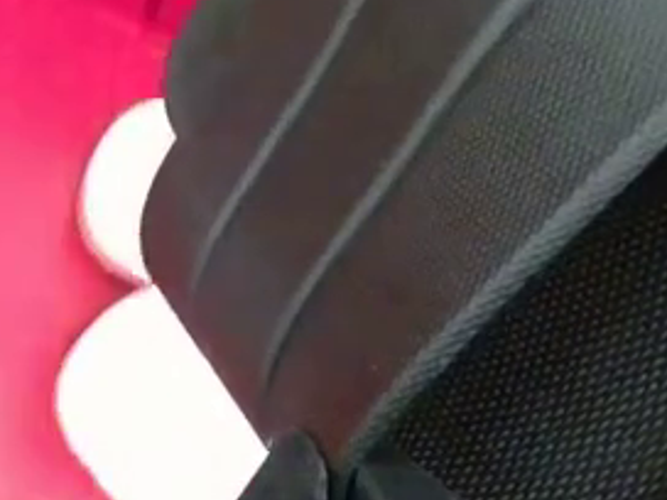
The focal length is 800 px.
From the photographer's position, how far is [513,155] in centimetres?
10.1

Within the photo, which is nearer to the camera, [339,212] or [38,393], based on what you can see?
[339,212]

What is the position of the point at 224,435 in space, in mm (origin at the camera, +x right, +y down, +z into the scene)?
(-43, 73, 308)

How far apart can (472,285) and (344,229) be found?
0.076 ft

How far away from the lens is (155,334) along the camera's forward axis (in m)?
0.307

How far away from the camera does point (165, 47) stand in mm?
379

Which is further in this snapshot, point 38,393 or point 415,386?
point 38,393

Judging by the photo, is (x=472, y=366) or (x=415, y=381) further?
(x=472, y=366)

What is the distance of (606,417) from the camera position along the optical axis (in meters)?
0.123

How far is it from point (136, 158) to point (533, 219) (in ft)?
0.837

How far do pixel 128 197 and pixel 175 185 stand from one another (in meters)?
0.185

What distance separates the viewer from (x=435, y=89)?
11.0cm

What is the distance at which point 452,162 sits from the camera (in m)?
0.106

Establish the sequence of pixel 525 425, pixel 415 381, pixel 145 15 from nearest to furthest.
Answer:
pixel 415 381
pixel 525 425
pixel 145 15

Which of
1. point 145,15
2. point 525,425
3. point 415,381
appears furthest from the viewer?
point 145,15

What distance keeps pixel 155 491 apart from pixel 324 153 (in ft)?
0.700

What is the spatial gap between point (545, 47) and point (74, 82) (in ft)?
0.955

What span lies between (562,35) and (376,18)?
0.094ft

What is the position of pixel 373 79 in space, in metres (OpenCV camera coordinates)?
(0.005, -0.024, 0.118)

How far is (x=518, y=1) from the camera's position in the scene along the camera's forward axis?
0.352 ft

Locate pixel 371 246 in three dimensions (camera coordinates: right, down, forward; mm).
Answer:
(5, 0, 110)

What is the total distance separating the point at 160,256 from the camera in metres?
0.148

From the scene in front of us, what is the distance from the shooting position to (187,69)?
0.483 feet
